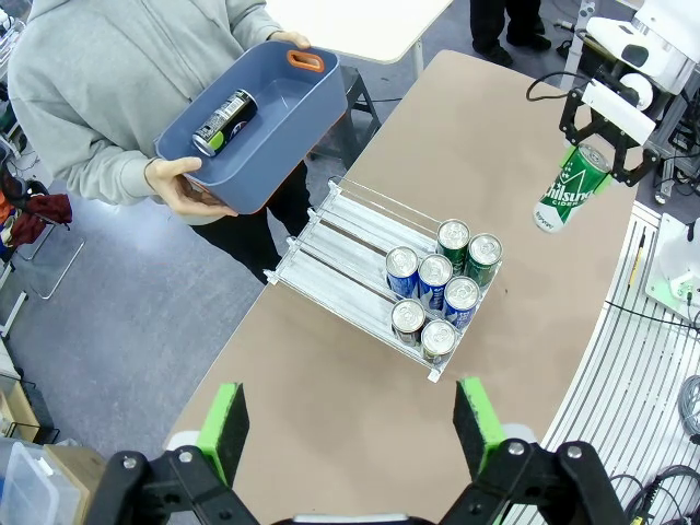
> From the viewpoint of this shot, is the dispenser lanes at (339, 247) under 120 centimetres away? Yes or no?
yes
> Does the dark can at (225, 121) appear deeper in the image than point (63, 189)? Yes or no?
no
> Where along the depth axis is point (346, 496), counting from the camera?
about 59.9 centimetres
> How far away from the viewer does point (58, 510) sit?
about 98.5 centimetres
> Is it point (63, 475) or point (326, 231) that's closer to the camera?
point (326, 231)
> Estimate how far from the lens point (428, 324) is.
about 56.2 centimetres
